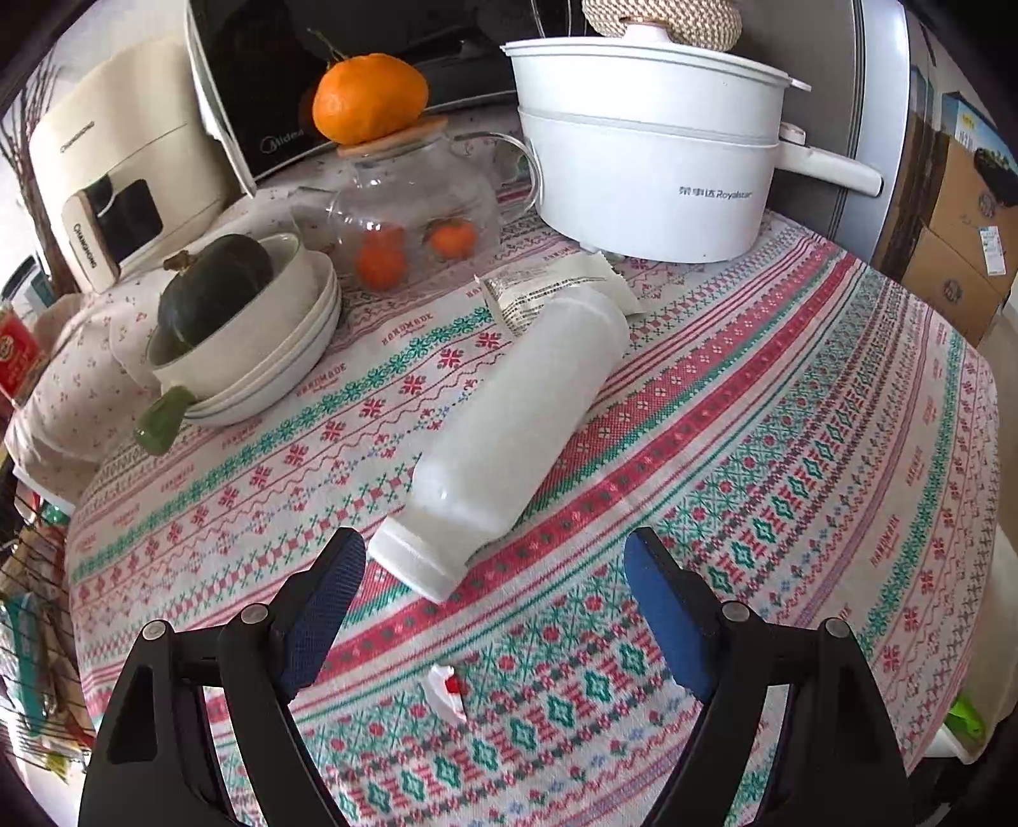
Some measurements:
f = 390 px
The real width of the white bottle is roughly 4.7 centimeters.
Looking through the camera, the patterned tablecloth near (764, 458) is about 17.1 centimeters away.
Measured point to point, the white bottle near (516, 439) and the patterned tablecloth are 13.5 centimeters apart.
